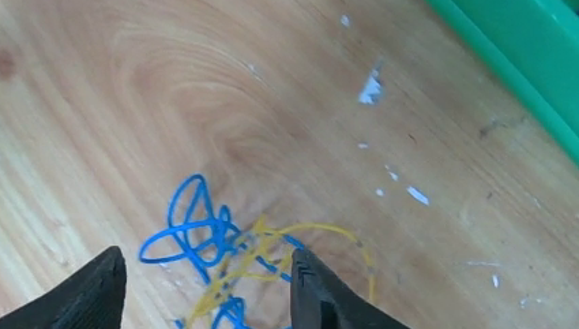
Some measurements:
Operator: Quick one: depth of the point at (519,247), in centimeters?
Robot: around 20.2 centimeters
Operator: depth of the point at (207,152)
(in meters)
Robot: around 0.236 meters
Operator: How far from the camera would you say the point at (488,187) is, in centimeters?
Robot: around 20.6 centimeters
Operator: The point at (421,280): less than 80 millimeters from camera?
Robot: no
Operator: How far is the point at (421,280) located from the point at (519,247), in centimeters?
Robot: around 3.4 centimeters
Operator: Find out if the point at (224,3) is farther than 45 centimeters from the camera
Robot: no
